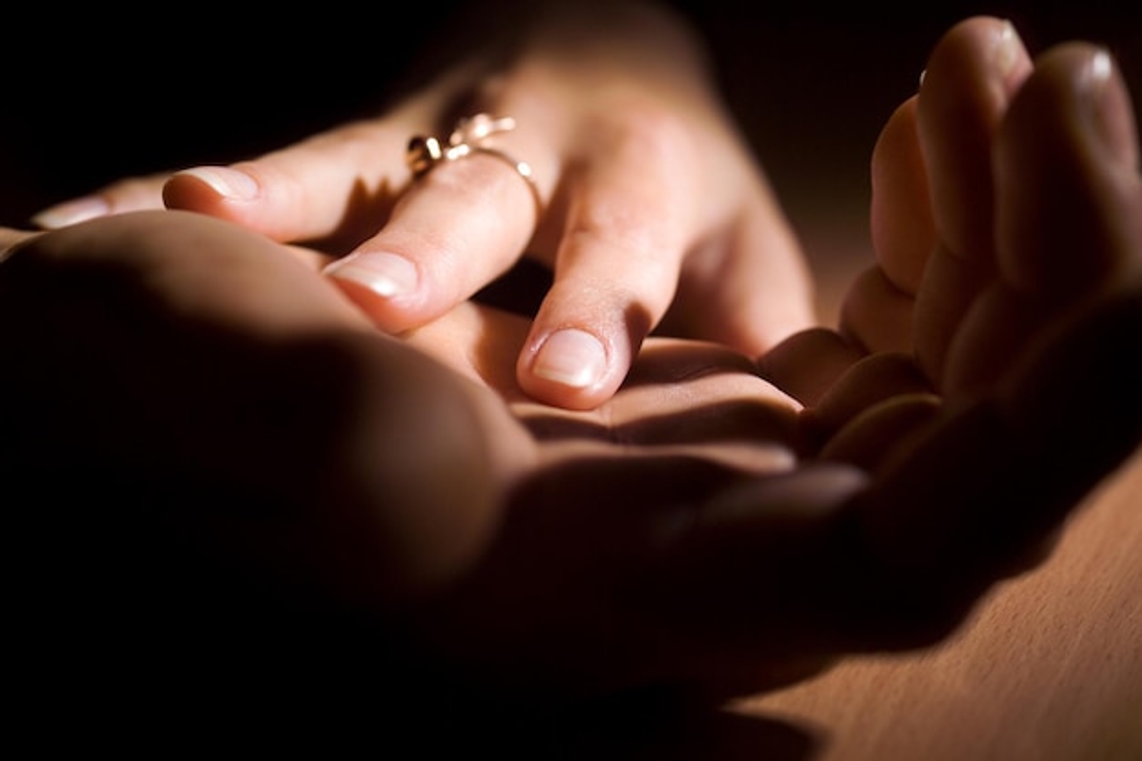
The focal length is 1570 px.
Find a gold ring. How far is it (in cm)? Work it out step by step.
Location: (466, 146)
Edge pixels: (409, 145), (529, 165)
Size in the image = √((529 − 409)² + (165 − 145)²) = 122 px
Actual size ≈ 1.9 cm
Distance from the camera = focal length × actual size ÷ size in the image = 1570 × 1.9 ÷ 122 = 24.5 cm
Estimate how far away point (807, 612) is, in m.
0.154
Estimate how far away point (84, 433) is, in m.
0.163
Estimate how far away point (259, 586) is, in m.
0.159
